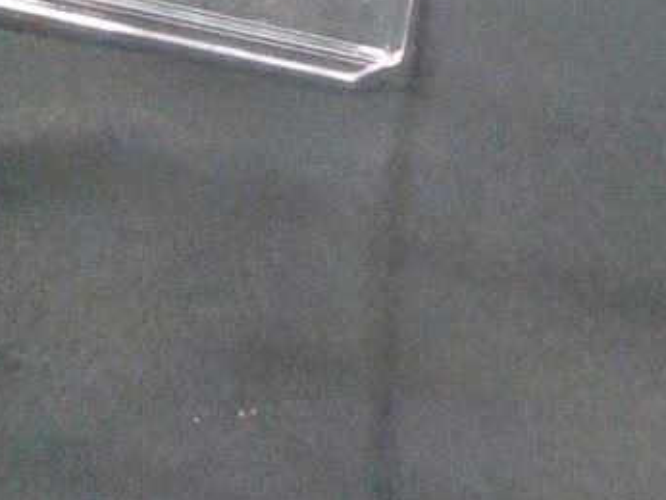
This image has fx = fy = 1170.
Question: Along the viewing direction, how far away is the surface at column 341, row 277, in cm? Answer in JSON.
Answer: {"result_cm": 28.2}

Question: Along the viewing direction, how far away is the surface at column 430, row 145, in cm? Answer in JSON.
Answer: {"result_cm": 31.5}

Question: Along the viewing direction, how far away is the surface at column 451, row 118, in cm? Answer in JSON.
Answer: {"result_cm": 32.2}

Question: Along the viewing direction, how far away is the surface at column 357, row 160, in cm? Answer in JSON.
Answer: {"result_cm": 30.7}

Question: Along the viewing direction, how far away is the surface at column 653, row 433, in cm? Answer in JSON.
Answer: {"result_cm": 26.7}

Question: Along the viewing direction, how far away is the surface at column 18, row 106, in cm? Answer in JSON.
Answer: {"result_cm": 30.1}

